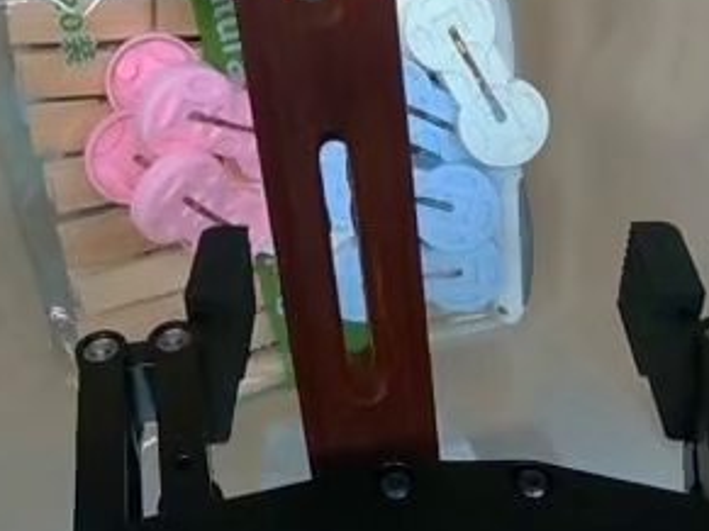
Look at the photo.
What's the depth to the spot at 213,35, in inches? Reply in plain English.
In camera coordinates, the spot at 213,35 has a depth of 10.0 in.
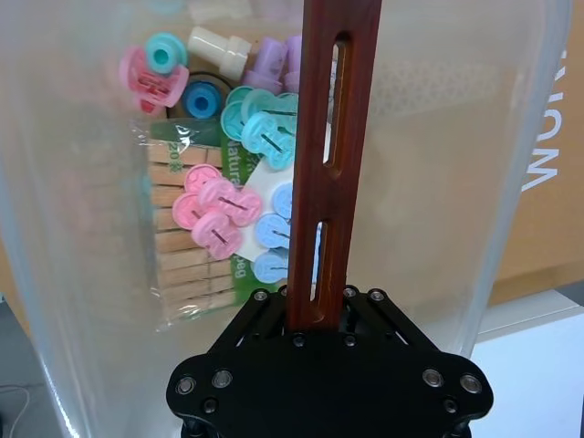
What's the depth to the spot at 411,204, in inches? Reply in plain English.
In camera coordinates, the spot at 411,204 has a depth of 12.8 in.
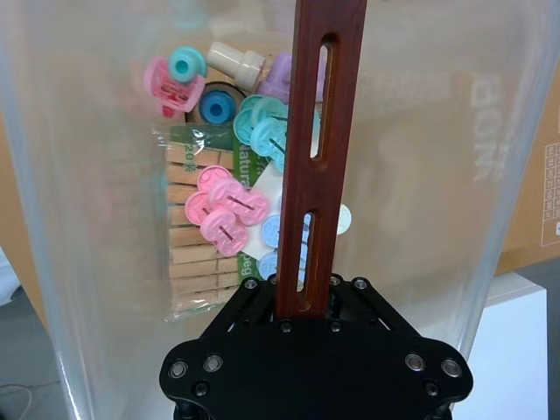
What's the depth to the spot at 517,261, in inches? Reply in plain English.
In camera coordinates, the spot at 517,261 has a depth of 16.1 in.
